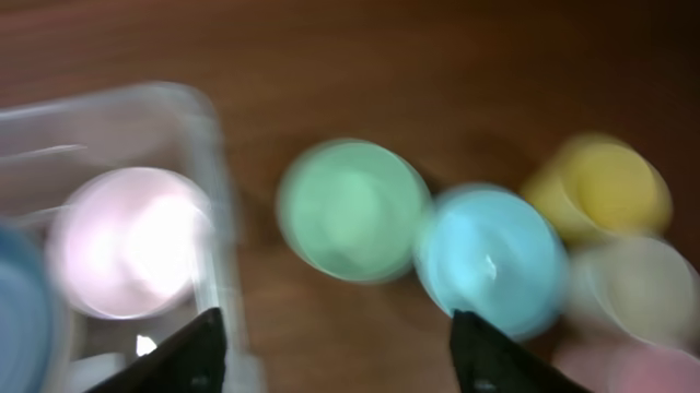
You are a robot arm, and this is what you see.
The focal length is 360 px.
Operator: How far does the camera sit from the spot at x=306, y=75? A rough figure will do. Write numbers in words.
Robot: Thirty-nine centimetres.
Operator: Need depth of the spot at x=55, y=357 from the camera. A rough figure will do. Write numbers in words.
Robot: Twenty-six centimetres.
Operator: Quick one: depth of the spot at x=550, y=24? A rough figure will do. Write numbers in words.
Robot: Forty-two centimetres.
Operator: For this photo, is the spot at x=101, y=64 or the spot at x=579, y=272 closer to the camera?
Robot: The spot at x=579, y=272.
Operator: Estimate depth: the spot at x=68, y=146. A rough figure will do. Write numbers in words.
Robot: Twenty-five centimetres.
Operator: How far is the spot at x=248, y=313 from where the picture was taken? A rough figure will do. Write numbers in words.
Robot: Thirty-two centimetres.
